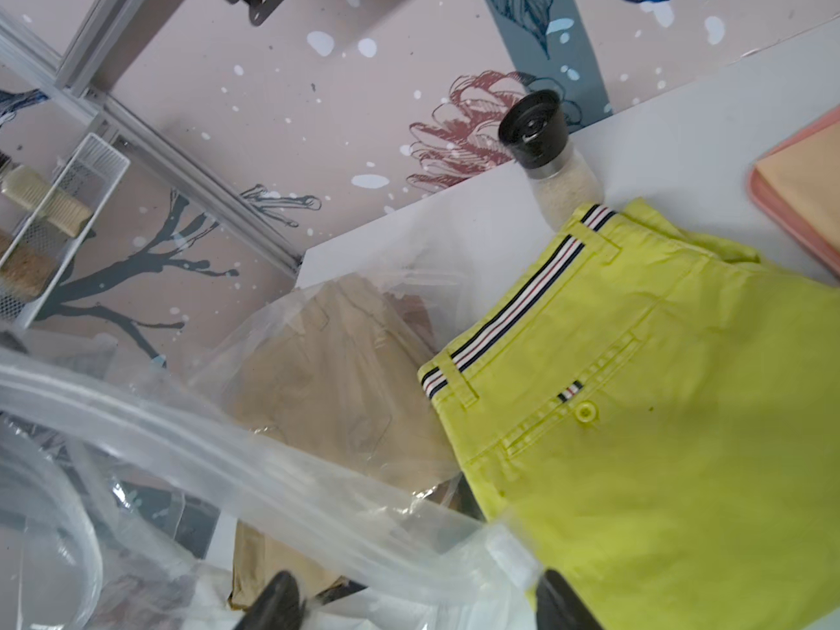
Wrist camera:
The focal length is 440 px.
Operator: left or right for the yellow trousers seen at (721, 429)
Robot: right
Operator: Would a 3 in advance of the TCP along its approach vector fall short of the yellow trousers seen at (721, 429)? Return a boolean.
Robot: true
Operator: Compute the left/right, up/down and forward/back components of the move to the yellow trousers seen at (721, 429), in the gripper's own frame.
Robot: 7.3 in to the right, 2.9 in down and 6.0 in forward
